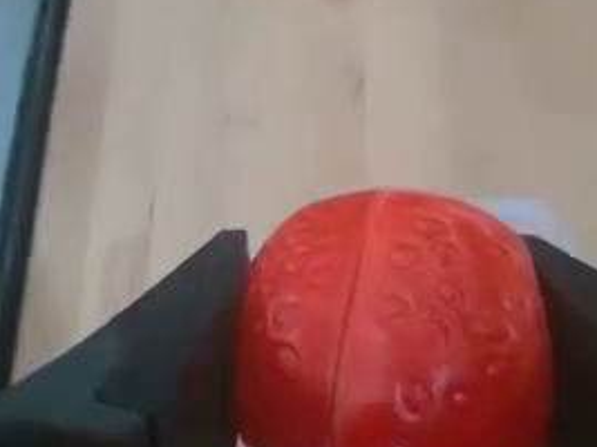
| camera depth of the red toy fruit at <385, 358> | 80 millimetres |
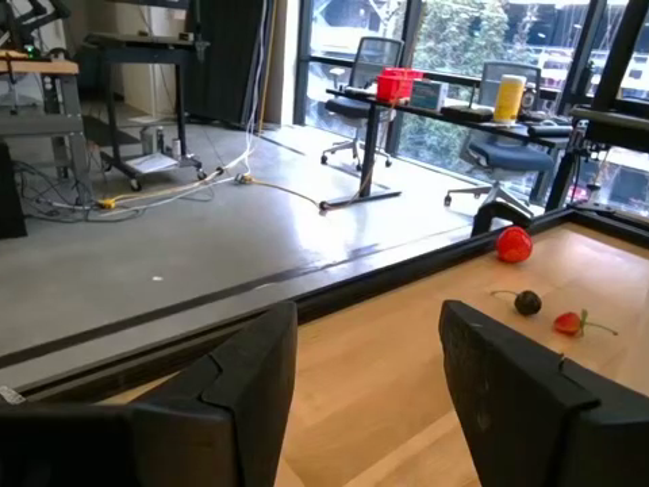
| camera depth of the strawberry at <575, 322> | 429 millimetres |
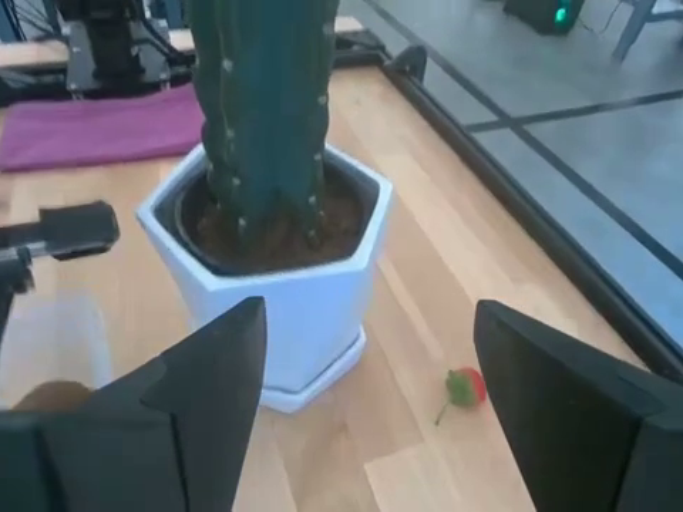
| camera depth of the cactus at <263, 98> | 190 millimetres |
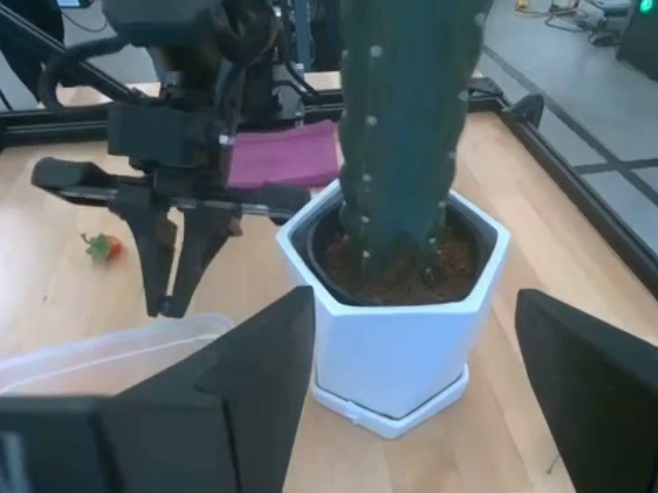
| camera depth of the cactus at <405, 122> | 191 millimetres |
